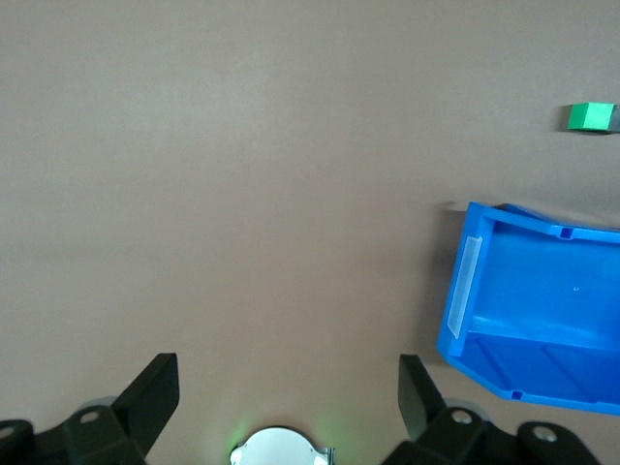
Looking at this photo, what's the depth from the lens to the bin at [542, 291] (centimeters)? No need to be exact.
~60 cm.

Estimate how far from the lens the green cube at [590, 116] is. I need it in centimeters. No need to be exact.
~50 cm.

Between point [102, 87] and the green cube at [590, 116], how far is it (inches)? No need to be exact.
~28 in.

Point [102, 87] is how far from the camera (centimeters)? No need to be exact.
~58 cm.

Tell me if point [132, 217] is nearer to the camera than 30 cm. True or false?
False.

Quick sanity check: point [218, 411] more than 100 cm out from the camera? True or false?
False.

